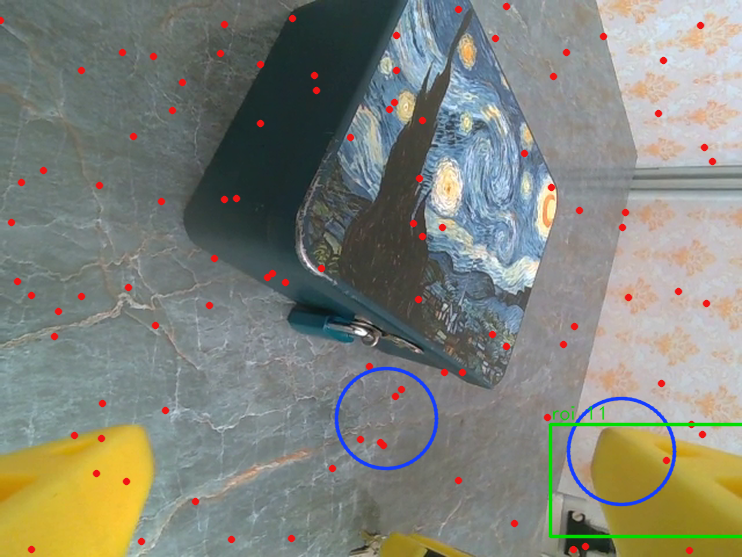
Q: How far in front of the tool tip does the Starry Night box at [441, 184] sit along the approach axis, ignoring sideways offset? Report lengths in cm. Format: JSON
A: {"answer_cm": 11.1}
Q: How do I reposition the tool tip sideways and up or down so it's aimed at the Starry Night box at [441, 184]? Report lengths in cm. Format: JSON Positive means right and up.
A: {"right_cm": 2.7, "up_cm": 2.7}
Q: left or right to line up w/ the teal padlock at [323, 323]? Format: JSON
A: {"answer": "left"}
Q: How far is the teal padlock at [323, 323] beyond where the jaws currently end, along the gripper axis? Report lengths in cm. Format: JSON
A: {"answer_cm": 11.4}
